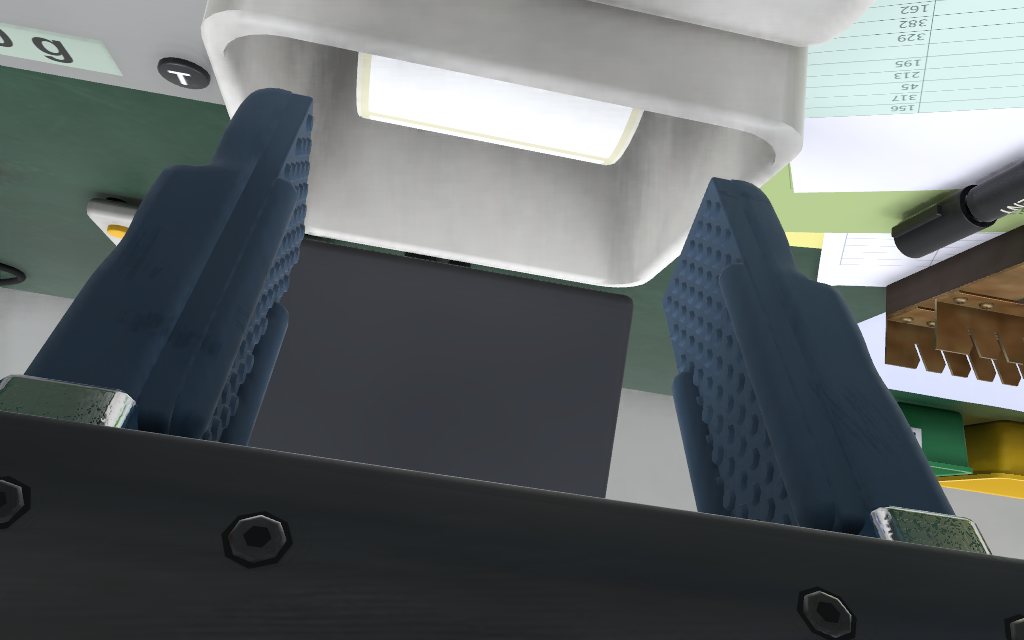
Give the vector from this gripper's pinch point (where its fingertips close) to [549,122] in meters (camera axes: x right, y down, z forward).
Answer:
(0.010, -0.024, 0.038)

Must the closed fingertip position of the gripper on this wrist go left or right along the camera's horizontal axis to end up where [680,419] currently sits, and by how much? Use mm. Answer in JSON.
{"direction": "right", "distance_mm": 28}

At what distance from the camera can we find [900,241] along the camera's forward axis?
37.7cm

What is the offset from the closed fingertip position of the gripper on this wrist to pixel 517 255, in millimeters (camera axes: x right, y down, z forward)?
(3, 2, 95)

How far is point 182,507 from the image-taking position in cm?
6.1

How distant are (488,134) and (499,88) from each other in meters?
0.02

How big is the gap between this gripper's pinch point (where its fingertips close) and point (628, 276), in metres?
0.10

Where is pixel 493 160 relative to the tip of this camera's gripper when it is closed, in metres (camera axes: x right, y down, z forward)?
(-0.004, -0.027, 0.100)

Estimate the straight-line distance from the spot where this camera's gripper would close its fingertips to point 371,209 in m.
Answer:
0.10

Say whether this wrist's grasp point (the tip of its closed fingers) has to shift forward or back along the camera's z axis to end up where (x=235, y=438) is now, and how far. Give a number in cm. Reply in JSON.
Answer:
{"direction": "back", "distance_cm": 4.3}

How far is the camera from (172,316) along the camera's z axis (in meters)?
0.09

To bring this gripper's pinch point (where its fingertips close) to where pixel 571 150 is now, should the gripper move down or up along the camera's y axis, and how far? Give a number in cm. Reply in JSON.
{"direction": "up", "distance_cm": 2.0}

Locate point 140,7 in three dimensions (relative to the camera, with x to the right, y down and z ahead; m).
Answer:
(-0.117, -0.098, 0.269)

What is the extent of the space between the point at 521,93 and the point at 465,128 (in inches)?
0.74

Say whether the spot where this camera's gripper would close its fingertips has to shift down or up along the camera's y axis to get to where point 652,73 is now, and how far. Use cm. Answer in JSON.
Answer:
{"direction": "up", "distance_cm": 2.2}

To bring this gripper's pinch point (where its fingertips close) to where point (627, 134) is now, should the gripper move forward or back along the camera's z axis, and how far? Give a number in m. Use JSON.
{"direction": "forward", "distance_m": 0.039}

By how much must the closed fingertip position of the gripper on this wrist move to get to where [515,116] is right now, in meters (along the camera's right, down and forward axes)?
(0.003, -0.025, 0.037)

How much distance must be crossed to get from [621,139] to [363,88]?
58 millimetres

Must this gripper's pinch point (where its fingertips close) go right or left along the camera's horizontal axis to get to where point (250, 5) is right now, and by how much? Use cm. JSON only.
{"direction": "left", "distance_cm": 4.1}

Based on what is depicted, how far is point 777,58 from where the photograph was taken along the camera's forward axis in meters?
0.15
